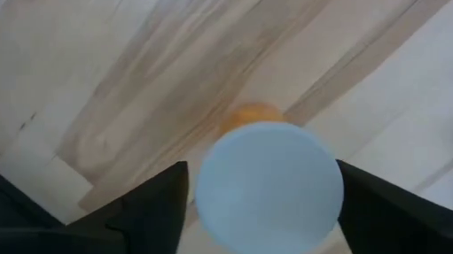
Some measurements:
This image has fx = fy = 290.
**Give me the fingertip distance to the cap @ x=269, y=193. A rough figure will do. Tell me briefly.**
The cap @ x=269, y=193 sits 2 cm from the gripper's fingertips.

